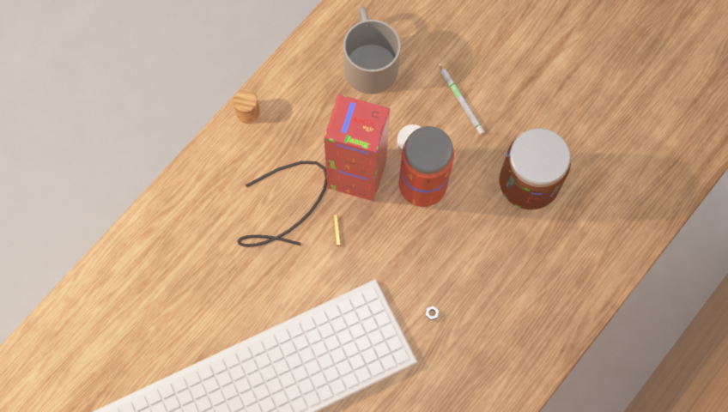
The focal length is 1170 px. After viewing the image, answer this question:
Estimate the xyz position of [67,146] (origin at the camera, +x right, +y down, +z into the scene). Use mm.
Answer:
(-613, -123, 2413)

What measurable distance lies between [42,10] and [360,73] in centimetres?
111.8

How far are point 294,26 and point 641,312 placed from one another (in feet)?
3.074

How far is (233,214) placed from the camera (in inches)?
65.34

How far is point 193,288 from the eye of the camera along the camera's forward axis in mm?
1626

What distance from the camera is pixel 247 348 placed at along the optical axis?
1584 millimetres

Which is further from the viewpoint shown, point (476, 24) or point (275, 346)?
point (476, 24)

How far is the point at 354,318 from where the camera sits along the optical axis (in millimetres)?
1597

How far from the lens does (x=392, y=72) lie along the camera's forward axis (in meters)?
1.677

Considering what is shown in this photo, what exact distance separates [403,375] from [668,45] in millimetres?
637

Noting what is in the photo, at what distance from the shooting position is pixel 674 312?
7.595 feet

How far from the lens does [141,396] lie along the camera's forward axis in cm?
156.3

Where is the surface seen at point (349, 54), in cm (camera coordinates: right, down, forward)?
(-2.1, -22.5, 172.9)

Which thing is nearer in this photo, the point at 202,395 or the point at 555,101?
the point at 202,395

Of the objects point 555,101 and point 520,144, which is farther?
point 555,101

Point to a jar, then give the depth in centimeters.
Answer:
(426, 166), 152.4 centimeters

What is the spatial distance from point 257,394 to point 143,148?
97.7 cm

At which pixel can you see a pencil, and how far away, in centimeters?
[462, 100], 170.6 centimeters

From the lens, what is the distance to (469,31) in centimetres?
175.0
